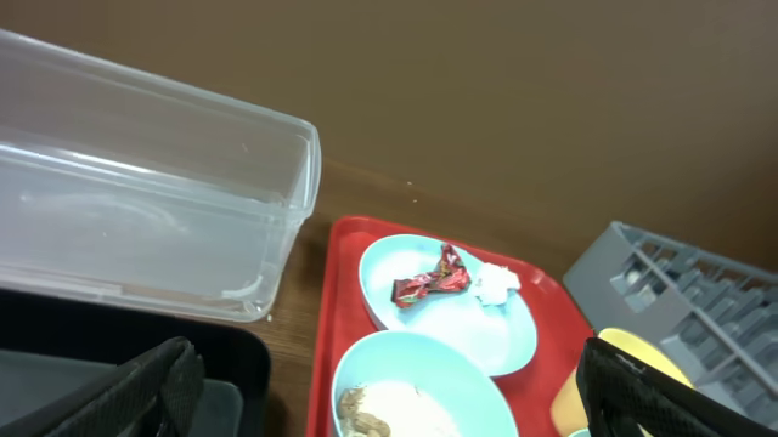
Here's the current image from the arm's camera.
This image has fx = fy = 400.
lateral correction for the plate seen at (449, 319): right
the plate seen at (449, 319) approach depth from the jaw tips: 0.23m
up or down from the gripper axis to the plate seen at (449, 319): down
